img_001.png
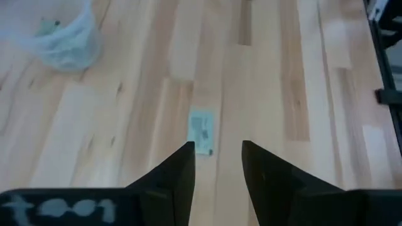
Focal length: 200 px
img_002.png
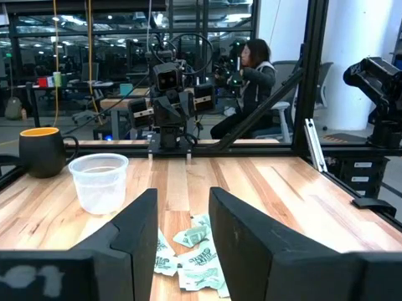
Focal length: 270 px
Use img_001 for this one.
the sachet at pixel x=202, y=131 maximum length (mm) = 60
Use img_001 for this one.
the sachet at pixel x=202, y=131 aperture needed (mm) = 34
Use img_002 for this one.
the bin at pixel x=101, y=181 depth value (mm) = 453
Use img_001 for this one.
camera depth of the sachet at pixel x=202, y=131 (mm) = 278
